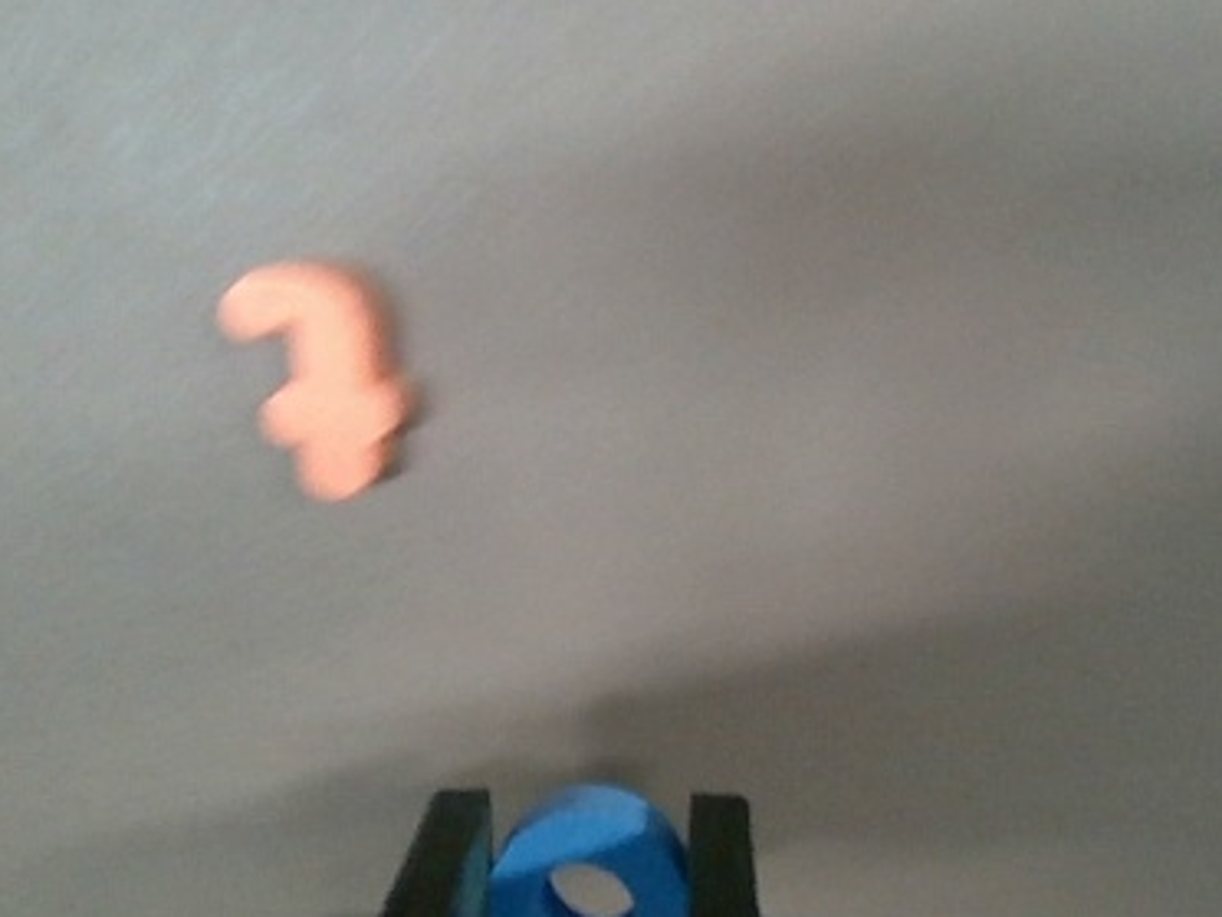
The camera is 16.7 centimeters above the tabletop.
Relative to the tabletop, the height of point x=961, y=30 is 0.0 centimeters.
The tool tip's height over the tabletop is 2.1 centimeters.
